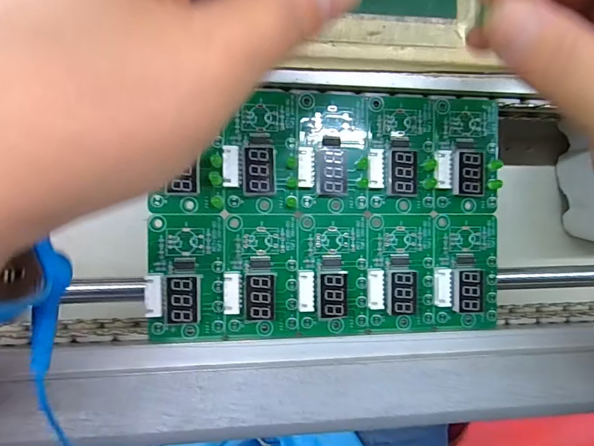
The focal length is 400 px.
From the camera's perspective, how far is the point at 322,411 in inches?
7.75

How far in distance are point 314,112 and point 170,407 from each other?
0.160 meters

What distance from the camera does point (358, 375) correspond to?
0.642ft

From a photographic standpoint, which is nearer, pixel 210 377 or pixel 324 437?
pixel 210 377

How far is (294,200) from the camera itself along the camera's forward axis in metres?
0.205

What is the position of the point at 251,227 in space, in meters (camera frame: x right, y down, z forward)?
(-0.023, 0.002, 0.204)

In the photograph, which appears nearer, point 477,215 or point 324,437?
point 477,215

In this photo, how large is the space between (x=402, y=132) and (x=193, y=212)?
0.116 m

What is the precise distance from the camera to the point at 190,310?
7.74 inches

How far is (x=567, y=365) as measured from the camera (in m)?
0.198

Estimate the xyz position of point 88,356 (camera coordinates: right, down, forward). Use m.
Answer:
(-0.101, 0.065, 0.203)

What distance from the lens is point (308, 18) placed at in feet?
0.345

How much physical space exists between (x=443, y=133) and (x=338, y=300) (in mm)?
105

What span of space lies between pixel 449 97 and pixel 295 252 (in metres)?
0.119

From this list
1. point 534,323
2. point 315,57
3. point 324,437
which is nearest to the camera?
point 315,57

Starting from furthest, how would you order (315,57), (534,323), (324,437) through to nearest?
(324,437), (534,323), (315,57)

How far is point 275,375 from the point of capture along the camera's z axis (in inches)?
7.67

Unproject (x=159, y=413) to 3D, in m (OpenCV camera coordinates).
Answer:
(-0.064, 0.090, 0.193)

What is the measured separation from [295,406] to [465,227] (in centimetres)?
12.9

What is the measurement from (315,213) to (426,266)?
0.220ft

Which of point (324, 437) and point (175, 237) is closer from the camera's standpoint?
point (175, 237)

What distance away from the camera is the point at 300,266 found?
0.205 metres

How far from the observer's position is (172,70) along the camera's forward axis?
0.080 meters
